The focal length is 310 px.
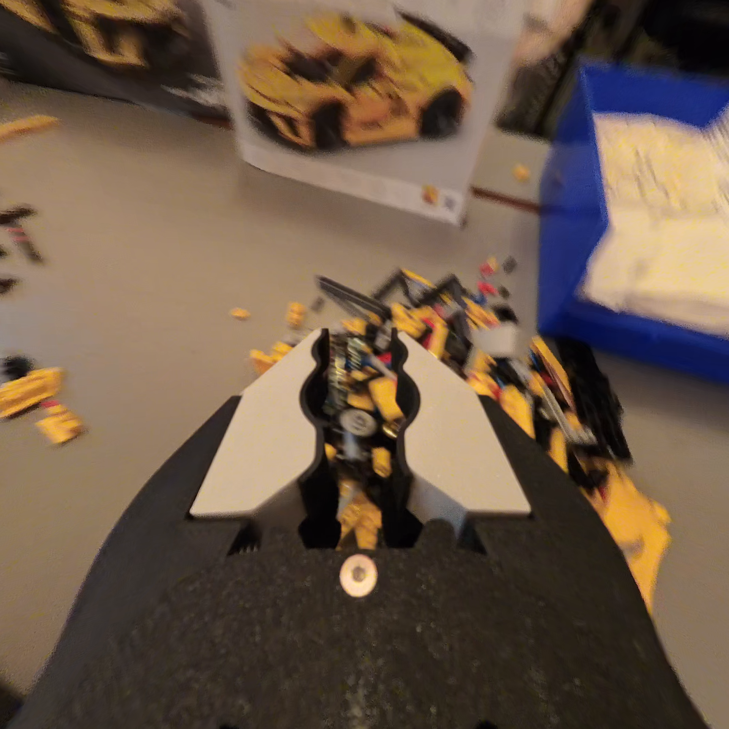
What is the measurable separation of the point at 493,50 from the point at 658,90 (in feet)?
0.706

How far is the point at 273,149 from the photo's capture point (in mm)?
344

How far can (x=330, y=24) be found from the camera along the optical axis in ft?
0.825

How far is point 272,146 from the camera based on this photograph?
342 millimetres

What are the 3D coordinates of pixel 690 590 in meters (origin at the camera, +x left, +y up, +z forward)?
(-0.191, -0.132, 0.179)

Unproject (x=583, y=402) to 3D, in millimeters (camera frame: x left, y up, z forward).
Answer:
(-154, -27, 216)

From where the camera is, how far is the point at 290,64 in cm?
27.9

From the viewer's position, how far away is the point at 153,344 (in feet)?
0.794

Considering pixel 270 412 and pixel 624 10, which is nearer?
pixel 270 412

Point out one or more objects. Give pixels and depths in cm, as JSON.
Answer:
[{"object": "blue plastic bin", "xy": [572, 252], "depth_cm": 22.5}]

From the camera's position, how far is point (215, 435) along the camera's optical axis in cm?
8.0

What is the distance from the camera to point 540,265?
302mm

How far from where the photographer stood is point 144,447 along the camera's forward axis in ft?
0.665

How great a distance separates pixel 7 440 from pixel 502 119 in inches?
89.18

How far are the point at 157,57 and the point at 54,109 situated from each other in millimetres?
170

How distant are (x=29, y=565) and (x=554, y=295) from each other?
38.0 cm

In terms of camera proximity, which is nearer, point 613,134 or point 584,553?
point 584,553

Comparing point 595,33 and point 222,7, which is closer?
point 222,7
